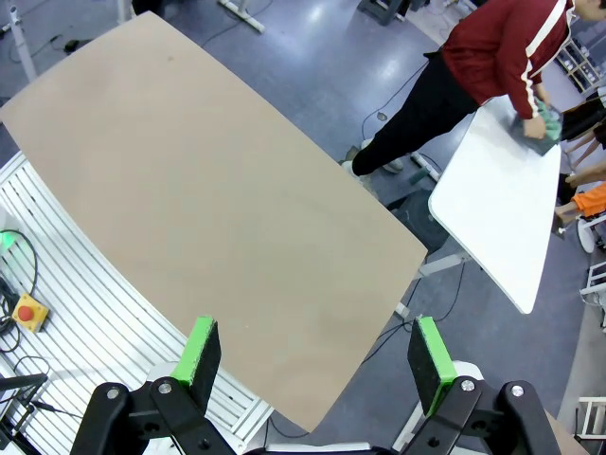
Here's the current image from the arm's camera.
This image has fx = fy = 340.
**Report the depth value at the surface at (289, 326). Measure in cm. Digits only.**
75.8

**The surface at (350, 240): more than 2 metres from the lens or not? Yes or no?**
no

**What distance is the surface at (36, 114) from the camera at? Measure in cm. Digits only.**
68.1

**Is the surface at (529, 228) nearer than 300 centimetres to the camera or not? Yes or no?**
yes

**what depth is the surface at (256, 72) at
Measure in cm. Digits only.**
206.7

